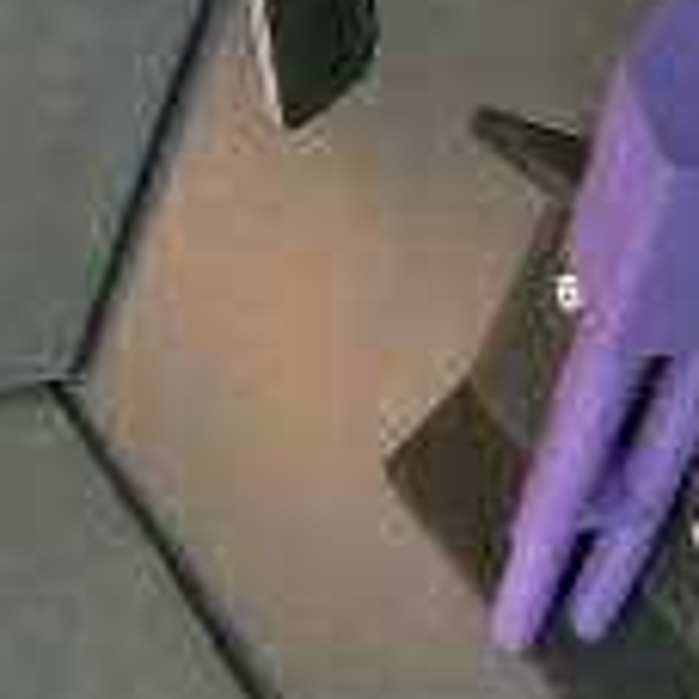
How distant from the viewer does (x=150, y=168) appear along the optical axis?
448 millimetres

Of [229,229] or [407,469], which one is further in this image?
[229,229]

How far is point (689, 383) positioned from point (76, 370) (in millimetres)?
335

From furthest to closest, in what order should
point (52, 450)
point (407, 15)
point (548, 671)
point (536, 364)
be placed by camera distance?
point (52, 450), point (407, 15), point (536, 364), point (548, 671)

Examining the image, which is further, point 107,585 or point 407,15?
point 107,585

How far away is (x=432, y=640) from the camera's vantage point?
1.196 feet

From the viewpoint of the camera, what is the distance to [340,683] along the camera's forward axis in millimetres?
393

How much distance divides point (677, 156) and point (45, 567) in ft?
1.15

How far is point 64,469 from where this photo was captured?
1.542 feet

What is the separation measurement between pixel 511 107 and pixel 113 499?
0.24 m

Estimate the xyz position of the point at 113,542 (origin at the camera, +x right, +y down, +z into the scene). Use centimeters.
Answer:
(-10.7, 6.7, 45.1)

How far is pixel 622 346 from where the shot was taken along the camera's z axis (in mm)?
203

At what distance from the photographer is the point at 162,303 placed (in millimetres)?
446

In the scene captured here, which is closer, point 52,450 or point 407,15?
point 407,15

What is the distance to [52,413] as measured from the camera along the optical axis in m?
0.48

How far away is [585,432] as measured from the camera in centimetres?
23.2

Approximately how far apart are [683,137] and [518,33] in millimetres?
162

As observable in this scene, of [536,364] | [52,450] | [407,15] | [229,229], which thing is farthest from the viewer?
[52,450]

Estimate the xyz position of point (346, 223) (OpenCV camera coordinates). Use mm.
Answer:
(0, -37, 382)

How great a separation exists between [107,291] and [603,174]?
0.32 m

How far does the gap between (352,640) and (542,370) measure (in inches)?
4.86

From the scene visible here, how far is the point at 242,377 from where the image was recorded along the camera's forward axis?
0.42 m

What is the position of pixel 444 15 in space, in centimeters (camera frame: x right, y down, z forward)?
(3.5, -9.0, 35.2)
